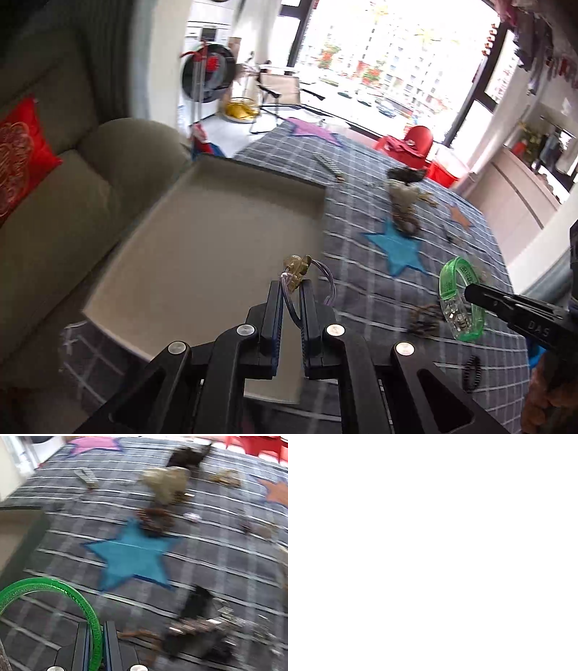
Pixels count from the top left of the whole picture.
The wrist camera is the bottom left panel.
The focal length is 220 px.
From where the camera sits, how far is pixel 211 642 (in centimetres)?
20.9

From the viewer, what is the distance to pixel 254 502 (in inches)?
13.90

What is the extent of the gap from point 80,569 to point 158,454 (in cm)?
34.5

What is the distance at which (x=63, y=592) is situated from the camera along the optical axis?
120 millimetres

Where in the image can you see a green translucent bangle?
[42, 601]

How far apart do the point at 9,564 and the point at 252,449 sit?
1606mm

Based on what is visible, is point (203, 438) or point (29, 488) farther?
point (203, 438)

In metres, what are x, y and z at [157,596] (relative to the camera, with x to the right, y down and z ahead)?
(0.016, 0.048, 0.245)

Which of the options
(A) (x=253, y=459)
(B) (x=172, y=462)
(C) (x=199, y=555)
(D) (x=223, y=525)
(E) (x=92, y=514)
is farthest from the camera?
(A) (x=253, y=459)

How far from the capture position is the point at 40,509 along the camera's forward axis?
0.31m

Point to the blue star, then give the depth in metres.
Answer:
(132, 558), 0.282 metres

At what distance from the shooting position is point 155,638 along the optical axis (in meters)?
0.21

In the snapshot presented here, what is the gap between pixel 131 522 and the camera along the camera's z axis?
0.33 m

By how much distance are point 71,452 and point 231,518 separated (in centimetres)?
44.1

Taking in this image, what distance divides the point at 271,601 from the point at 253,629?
4.7 cm

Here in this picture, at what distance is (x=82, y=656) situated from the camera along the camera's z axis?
0.08 m

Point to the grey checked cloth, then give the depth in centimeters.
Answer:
(225, 579), 25.7 centimeters

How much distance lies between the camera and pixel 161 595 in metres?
0.25

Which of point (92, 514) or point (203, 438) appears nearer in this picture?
point (92, 514)

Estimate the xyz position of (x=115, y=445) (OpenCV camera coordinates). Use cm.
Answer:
(-6.2, -28.6, 53.1)
